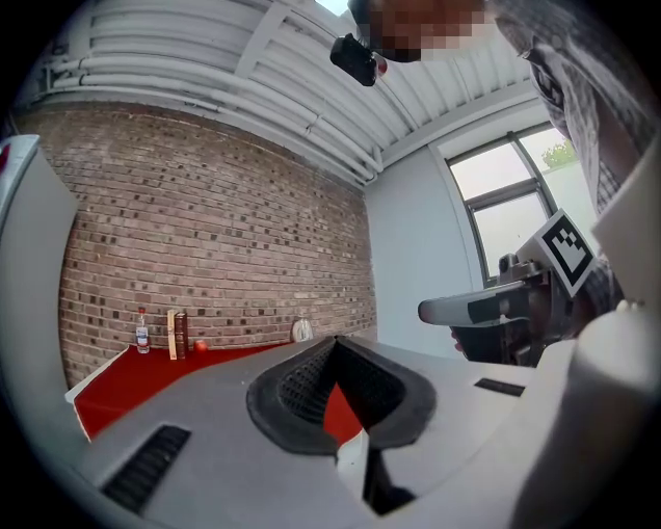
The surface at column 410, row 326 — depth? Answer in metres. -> 1.488 metres
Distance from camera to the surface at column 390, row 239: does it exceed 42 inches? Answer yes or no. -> yes
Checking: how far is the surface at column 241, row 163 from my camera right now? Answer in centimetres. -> 102.6 centimetres
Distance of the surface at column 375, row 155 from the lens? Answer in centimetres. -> 169.3 centimetres
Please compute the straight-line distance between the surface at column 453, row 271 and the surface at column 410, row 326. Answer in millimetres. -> 709 millimetres
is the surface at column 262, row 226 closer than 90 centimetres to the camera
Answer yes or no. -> no
